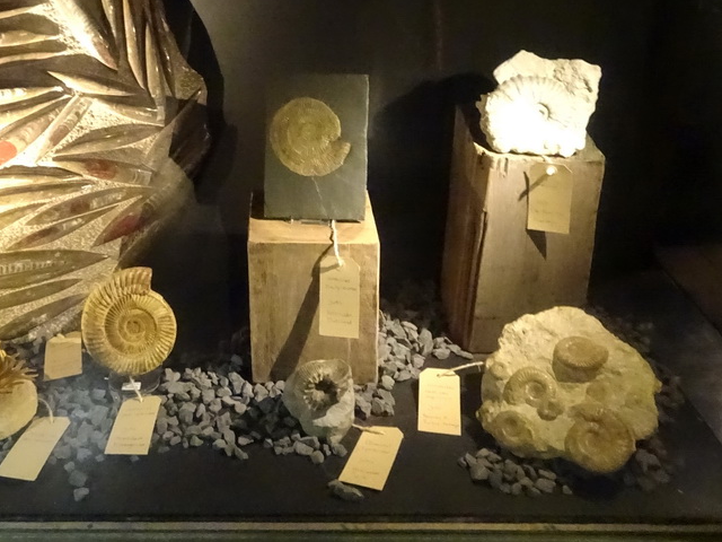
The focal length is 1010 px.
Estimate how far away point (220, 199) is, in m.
1.210
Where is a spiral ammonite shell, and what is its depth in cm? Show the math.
Location: (128, 324)
Opposite edges: (119, 272), (137, 374)
Size in the image = √((137 − 119)² + (374 − 272)²) = 104 px
True size ≈ 10.7 cm
Depth = focal length × true size / size in the image = 1010 × 10.7 / 104 = 103.9 cm
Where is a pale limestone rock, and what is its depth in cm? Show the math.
Location: (568, 392)
Opposite edges: (487, 359), (658, 424)
Size in the image = √((658 − 487)² + (424 − 359)²) = 183 px
True size ≈ 17.8 cm
Depth = focal length × true size / size in the image = 1010 × 17.8 / 183 = 98.2 cm
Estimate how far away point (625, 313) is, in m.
1.181
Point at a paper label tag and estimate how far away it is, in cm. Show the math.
Location: (339, 297)
Opposite edges: (336, 258), (340, 337)
Size in the image = √((340 − 336)² + (337 − 258)²) = 79 px
True size ≈ 8.2 cm
Depth = focal length × true size / size in the image = 1010 × 8.2 / 79 = 104.8 cm
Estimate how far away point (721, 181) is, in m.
1.129
